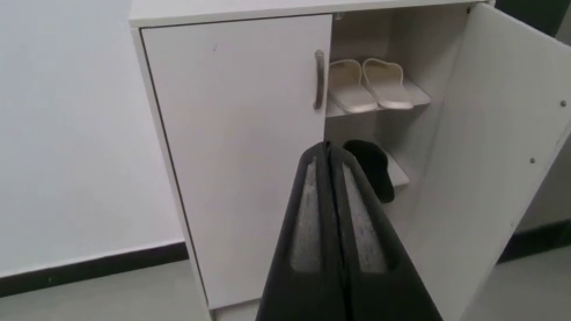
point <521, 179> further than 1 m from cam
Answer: Nope
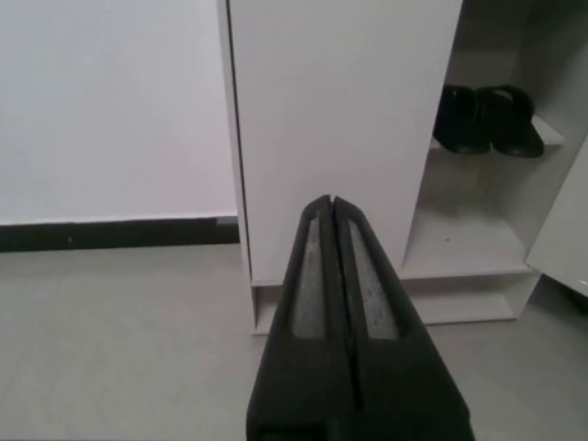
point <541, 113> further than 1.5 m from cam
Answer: Nope
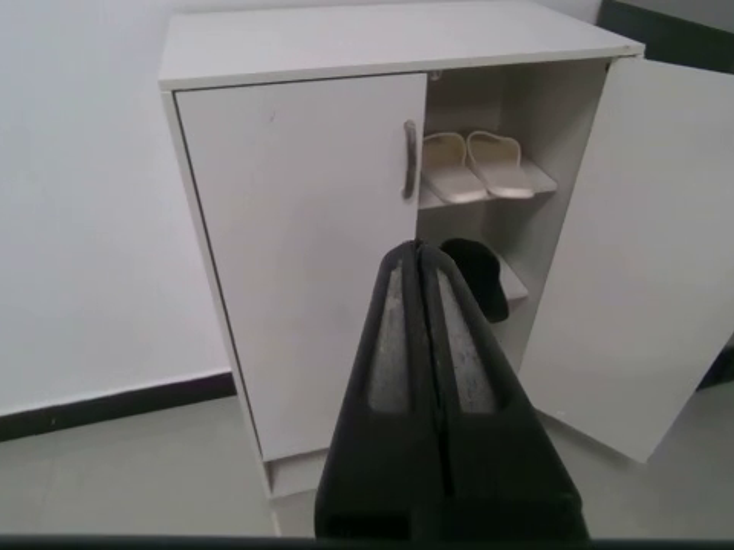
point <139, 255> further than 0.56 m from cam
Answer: Yep
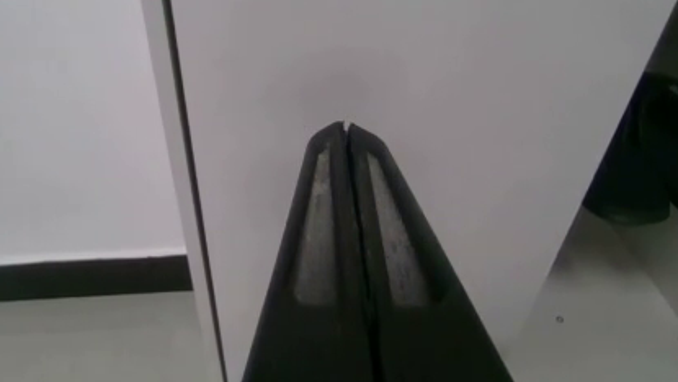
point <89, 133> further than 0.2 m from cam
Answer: Yep
